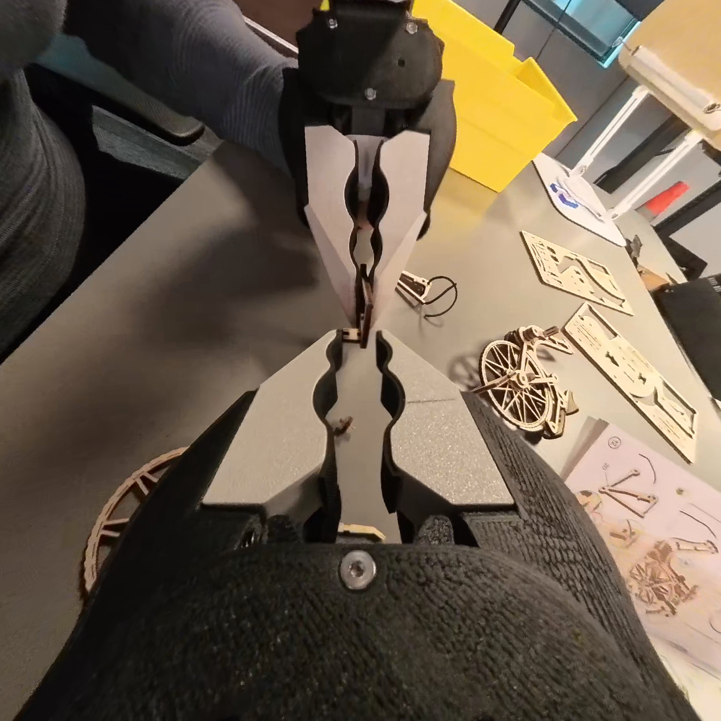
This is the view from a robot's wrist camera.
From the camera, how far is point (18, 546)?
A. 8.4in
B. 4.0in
B.
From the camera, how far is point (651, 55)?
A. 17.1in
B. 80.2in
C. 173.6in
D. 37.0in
A.
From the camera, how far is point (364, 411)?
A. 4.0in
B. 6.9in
B.
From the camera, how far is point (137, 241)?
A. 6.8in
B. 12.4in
A.
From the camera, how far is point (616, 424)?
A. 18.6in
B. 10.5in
B.
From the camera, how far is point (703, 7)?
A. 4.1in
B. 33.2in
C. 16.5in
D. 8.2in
C.
